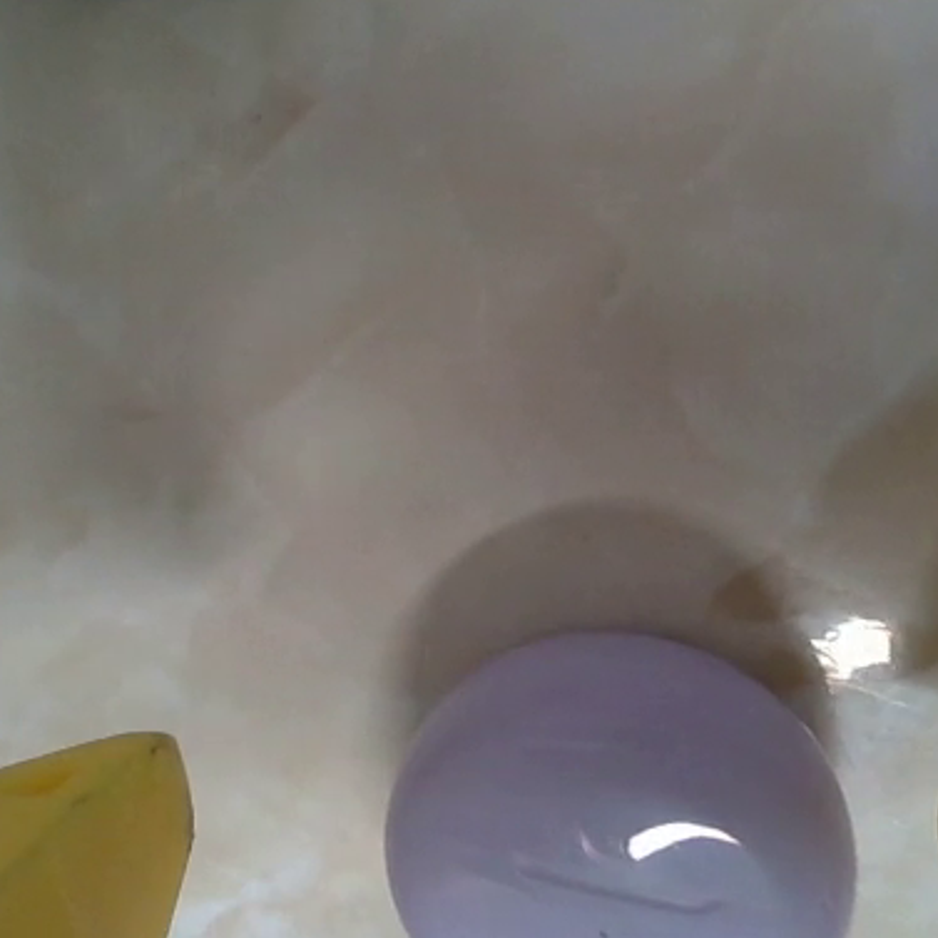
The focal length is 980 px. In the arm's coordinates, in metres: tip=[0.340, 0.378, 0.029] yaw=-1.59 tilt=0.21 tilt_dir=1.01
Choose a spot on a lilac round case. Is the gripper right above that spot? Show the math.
Lilac round case: at (623, 829)
Going straight down, the gripper lands at: (567, 780)
Error right in the image ~ 0.006 m
Error up in the image ~ -0.002 m
Image right, in the arm's axes = (cos(yaw), sin(yaw)) = (cos(-1.59), sin(-1.59)) = (-0.019, -1.000)
Image up, in the arm's axes = (-sin(yaw), cos(yaw)) = (1.000, -0.019)
Move = error right * image right + error up * image up = 0.006 * (-0.019, -1.000) + (-0.002) * (1.000, -0.019) = (-0.002, -0.006) m
New position = tip + move = (0.340, 0.378) + (-0.002, -0.006) = (0.338, 0.372) m
Distance to move = sqrt((-0.002)**2 + (-0.006)**2) = 0.006 m
Lined up (within 0.02 m)? 0.006 < 0.02, so yes
